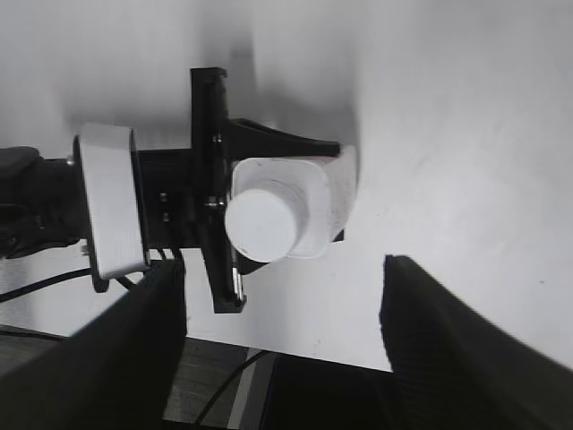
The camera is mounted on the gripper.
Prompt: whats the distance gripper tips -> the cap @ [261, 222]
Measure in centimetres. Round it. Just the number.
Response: 9

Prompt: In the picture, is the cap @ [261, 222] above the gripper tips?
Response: yes

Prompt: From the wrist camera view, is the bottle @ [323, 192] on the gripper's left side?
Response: no

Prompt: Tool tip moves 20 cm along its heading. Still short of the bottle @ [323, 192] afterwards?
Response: no

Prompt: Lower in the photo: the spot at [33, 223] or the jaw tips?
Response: the jaw tips

